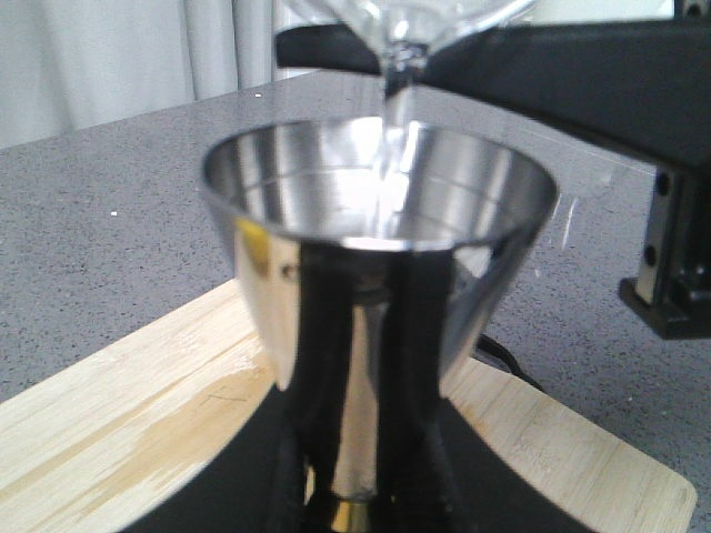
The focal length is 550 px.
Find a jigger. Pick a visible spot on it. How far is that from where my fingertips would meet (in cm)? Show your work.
Where the fingertips would meet: at (354, 399), depth: about 11.6 cm
Jigger: at (369, 321), depth: about 6.3 cm
Ahead = object depth - fingertip depth = 6.3 - 11.6 = -5.3 cm
Right of the fingertips: about 0.2 cm
Down from the fingertips: about -2.4 cm
Total distance = sqrt(ahead^2 + right^2 + down^2) = sqrt((-5.3)^2 + 0.2^2 + (-2.4)^2) = 5.8 cm
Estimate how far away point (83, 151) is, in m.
0.525
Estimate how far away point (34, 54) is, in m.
0.515
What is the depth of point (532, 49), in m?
0.081
